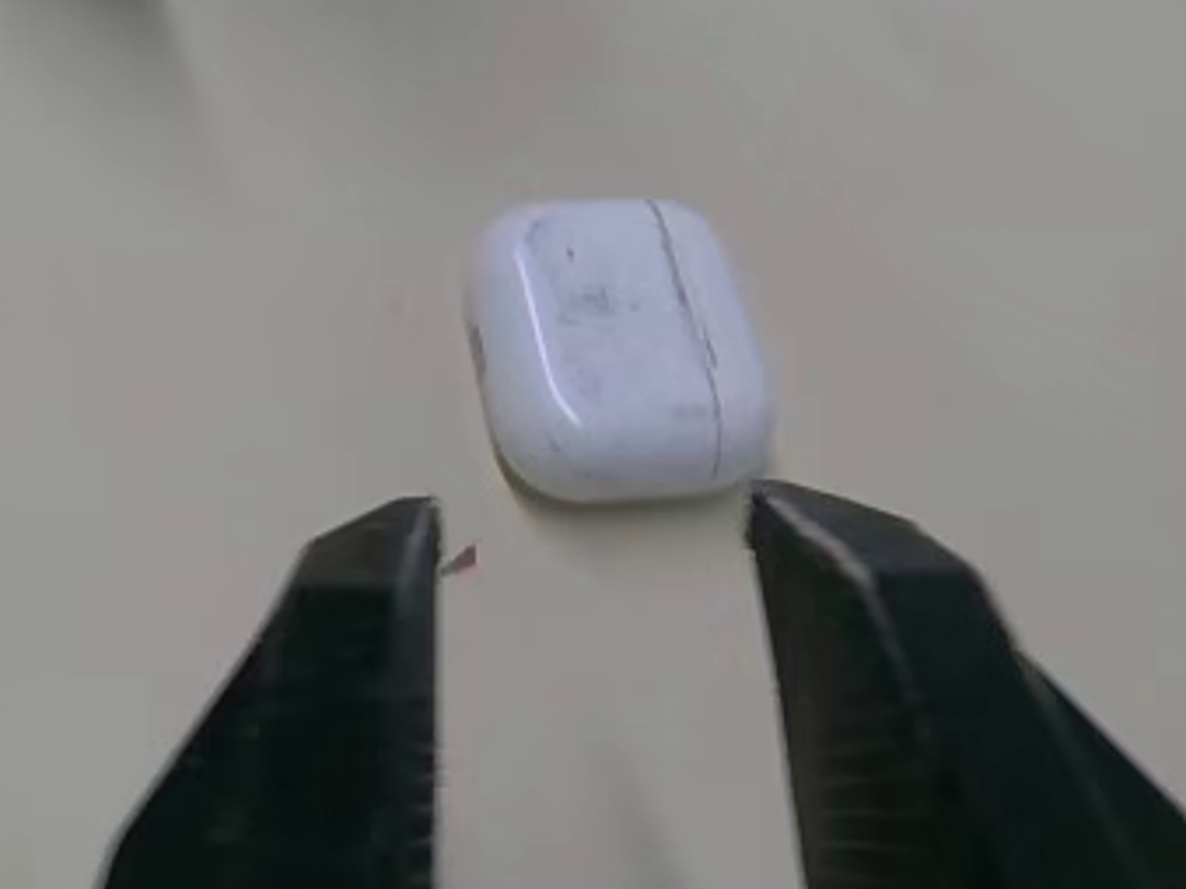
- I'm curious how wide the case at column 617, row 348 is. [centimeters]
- 4.2 centimeters
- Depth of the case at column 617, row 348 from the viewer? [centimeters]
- 19.7 centimeters
